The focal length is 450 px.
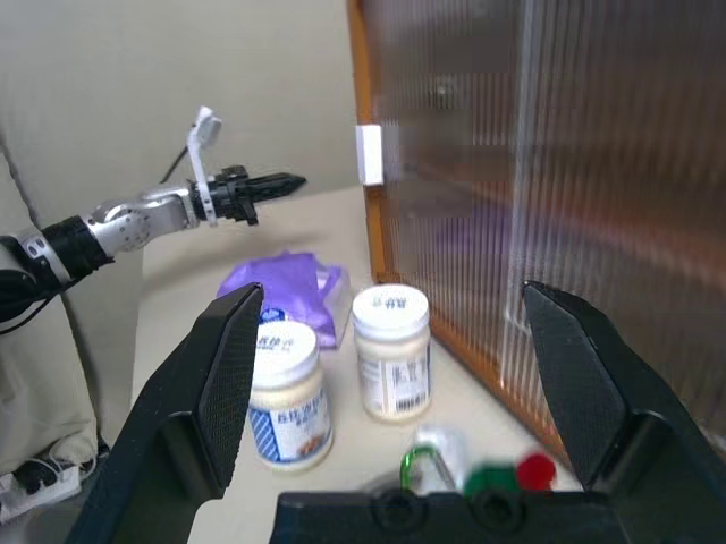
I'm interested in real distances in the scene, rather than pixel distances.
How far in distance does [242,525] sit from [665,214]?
0.296 metres

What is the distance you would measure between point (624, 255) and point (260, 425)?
0.234 m

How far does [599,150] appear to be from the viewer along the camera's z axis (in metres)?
0.215

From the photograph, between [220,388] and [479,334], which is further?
[479,334]

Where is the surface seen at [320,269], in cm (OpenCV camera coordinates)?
(-3.7, -0.2, 44.1)

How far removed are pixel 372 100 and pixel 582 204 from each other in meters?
0.239

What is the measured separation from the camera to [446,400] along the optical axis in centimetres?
35.3

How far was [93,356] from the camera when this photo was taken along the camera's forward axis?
0.901 metres

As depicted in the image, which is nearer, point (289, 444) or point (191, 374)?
point (191, 374)

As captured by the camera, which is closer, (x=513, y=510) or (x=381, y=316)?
(x=513, y=510)

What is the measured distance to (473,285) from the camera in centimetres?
33.6

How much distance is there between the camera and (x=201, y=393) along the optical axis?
2.76 inches

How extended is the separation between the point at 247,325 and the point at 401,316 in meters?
0.221

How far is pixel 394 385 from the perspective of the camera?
0.323 metres

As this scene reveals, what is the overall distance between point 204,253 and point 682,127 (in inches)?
22.44

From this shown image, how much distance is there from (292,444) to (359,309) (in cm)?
10.1

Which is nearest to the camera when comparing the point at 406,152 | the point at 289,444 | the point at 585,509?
the point at 585,509

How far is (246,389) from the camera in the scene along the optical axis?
94 millimetres

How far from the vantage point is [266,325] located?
317 millimetres

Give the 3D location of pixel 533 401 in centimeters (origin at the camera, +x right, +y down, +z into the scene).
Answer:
(11.8, 8.8, 30.4)

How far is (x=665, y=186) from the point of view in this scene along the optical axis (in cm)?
19.3

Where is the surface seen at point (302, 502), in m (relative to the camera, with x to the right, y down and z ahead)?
(-0.007, 0.031, 0.060)

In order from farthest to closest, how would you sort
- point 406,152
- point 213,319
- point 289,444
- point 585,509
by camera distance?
point 406,152 → point 289,444 → point 213,319 → point 585,509
